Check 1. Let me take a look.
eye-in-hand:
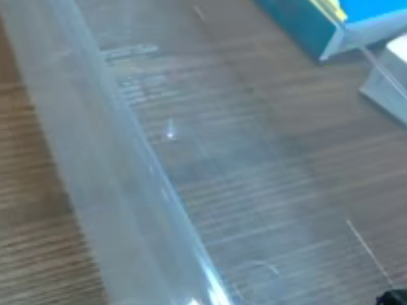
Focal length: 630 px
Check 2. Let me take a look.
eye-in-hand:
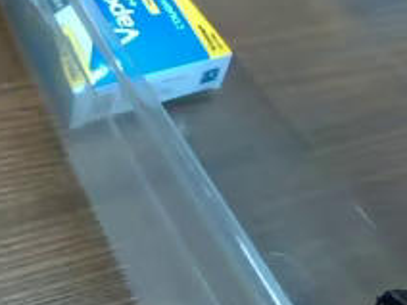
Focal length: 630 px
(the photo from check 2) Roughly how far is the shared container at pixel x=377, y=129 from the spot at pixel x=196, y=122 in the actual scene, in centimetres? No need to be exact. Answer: Roughly 8cm.
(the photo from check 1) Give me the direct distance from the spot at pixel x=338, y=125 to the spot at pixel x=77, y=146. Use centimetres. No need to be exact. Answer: approx 14cm
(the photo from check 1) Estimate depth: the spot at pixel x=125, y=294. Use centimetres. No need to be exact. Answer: 24cm from the camera.
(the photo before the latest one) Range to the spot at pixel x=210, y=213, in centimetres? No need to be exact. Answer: Roughly 28cm from the viewpoint.
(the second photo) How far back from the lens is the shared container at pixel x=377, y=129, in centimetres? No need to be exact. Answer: Close to 31cm.
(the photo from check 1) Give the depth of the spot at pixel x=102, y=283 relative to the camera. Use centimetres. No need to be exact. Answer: Roughly 25cm.
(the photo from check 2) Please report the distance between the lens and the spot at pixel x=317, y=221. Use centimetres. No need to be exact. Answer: The depth is 29cm.
